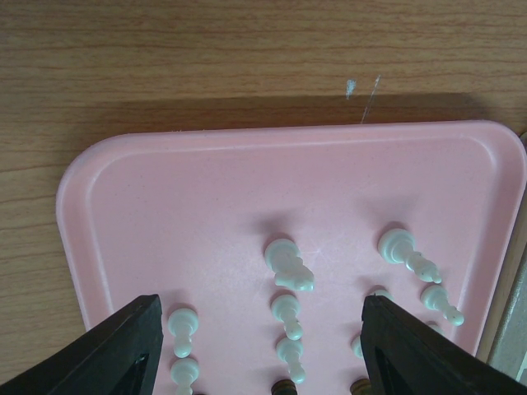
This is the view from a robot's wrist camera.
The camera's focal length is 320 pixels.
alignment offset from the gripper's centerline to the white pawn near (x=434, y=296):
10.1 cm to the right, 6.0 cm down
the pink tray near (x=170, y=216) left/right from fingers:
4.2 cm to the left
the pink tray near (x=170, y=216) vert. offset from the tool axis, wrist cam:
0.2 cm up
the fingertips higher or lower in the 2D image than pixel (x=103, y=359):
higher
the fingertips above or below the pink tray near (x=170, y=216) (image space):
below
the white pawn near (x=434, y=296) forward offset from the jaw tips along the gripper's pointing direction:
7.5 cm
